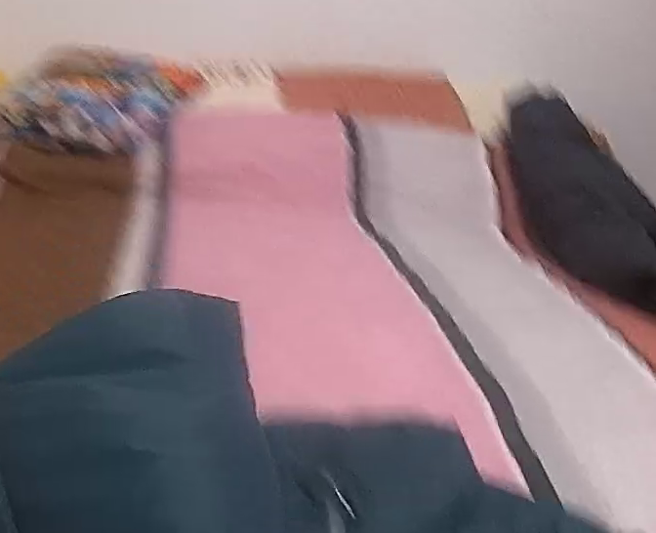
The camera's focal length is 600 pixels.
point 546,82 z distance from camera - 1.59 m
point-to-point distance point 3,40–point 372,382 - 1.28 m
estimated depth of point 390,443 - 0.45 m
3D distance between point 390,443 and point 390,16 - 1.28 m
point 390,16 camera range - 1.45 m
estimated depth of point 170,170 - 1.06 m
